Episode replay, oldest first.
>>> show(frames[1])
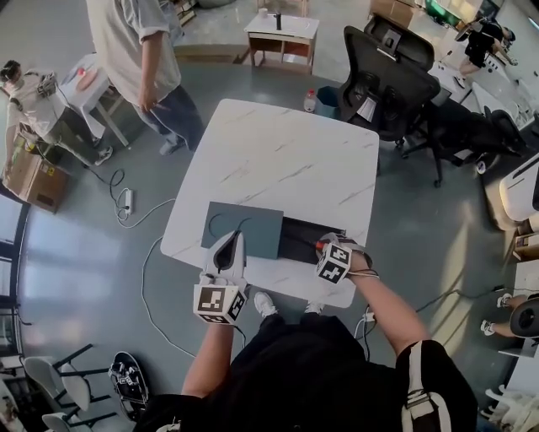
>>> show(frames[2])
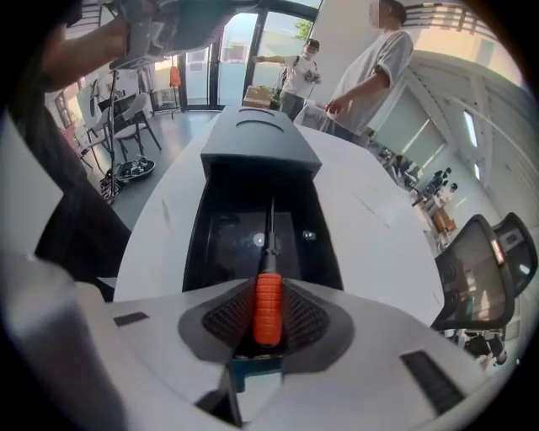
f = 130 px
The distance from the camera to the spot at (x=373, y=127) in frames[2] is 2.43 m.
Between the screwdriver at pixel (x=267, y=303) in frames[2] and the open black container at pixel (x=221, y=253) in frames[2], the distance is 0.09 m.
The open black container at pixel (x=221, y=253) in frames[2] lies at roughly 0.15 m from the camera.
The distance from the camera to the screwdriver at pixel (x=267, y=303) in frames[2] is 0.09 m.
